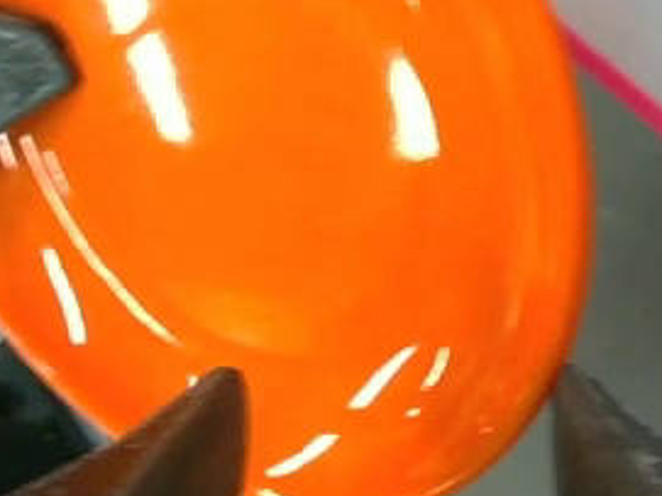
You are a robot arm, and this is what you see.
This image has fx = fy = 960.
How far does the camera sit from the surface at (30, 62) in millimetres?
roughly 189 millimetres
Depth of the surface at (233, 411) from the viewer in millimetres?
roughly 140 millimetres
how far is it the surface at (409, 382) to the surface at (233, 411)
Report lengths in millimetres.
roughly 40 millimetres
